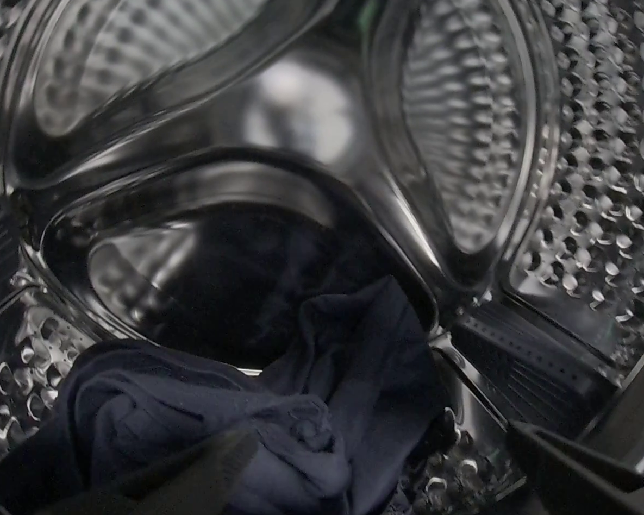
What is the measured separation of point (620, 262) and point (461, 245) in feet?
0.504

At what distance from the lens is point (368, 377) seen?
0.655ft

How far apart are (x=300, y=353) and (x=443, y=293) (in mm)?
153

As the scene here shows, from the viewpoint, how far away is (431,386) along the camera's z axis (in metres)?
0.213

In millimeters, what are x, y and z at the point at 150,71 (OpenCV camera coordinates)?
(-120, -125, 162)

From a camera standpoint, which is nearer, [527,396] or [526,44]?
[527,396]

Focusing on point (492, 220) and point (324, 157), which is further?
point (492, 220)

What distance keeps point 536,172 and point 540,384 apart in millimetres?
223

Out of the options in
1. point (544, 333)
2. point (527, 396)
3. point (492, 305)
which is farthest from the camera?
point (492, 305)

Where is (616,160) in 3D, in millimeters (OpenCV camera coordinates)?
(249, -95, 157)

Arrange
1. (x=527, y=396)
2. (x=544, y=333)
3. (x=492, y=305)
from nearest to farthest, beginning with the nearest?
(x=527, y=396) → (x=544, y=333) → (x=492, y=305)

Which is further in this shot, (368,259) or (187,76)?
(368,259)

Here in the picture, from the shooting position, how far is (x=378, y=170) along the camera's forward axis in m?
0.205

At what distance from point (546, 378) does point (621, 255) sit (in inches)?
5.07

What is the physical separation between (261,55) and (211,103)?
0.145 ft

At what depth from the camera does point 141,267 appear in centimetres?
22.3

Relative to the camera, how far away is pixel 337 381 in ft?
0.687

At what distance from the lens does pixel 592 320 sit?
0.543 ft

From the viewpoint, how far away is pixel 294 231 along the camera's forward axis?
0.223 metres

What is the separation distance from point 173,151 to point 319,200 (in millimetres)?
110

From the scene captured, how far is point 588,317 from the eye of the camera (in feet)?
0.558

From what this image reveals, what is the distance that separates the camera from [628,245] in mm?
146

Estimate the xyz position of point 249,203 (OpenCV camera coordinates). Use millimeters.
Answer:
(-53, -39, 208)
